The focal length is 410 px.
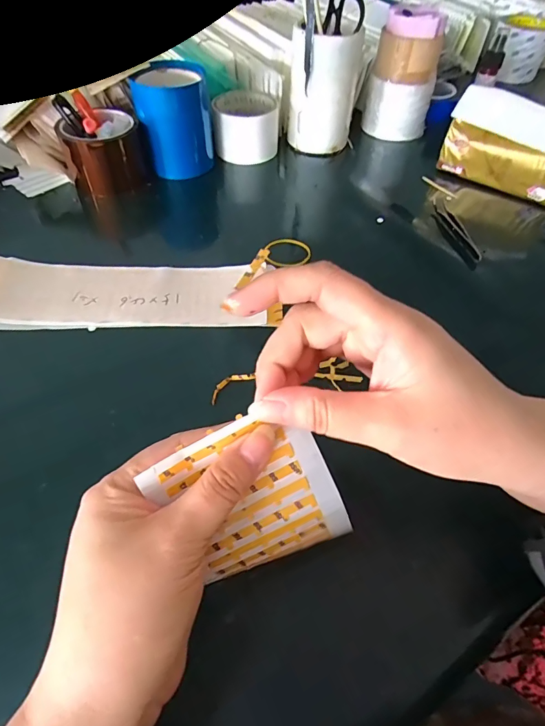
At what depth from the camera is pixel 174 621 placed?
0.504 ft

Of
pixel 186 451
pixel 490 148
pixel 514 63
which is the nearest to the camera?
pixel 186 451

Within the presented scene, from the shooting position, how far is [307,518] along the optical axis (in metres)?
0.204

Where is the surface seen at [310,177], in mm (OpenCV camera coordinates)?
(55, -267, 582)

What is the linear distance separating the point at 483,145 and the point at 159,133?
1.271 ft

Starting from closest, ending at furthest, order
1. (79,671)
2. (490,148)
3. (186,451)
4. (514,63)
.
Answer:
(79,671) → (186,451) → (490,148) → (514,63)

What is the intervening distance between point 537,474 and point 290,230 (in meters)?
0.548

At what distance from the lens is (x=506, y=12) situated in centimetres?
72.7

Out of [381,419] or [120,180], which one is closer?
[381,419]

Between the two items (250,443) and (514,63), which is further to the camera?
(514,63)

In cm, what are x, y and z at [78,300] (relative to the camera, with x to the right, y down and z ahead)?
(-18.1, -5.8, 37.8)

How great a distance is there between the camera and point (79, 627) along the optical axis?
0.489 ft

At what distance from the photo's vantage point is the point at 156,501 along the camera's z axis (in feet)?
0.598

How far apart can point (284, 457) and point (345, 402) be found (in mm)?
44

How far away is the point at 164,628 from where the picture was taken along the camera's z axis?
0.150m

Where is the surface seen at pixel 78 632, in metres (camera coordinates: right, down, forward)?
(-0.071, 0.099, 0.148)

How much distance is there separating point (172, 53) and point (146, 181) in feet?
0.671

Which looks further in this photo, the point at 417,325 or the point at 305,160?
the point at 305,160

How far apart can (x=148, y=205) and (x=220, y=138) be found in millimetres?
127

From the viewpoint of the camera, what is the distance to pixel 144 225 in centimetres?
55.4

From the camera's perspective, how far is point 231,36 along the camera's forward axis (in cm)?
59.2

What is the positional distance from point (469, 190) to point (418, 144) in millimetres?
134

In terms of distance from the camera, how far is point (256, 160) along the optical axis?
544 mm
